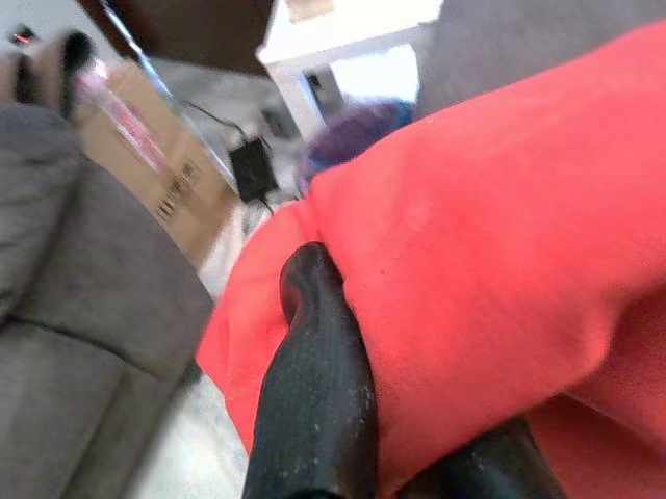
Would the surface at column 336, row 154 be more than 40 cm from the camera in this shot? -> Yes.
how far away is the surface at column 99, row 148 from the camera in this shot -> Depth: 74.6 cm.
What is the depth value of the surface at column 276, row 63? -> The camera is 79.6 cm from the surface at column 276, row 63.
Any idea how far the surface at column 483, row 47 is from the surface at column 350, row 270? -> Somewhere around 30.8 cm.
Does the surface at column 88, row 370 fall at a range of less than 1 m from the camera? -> Yes.
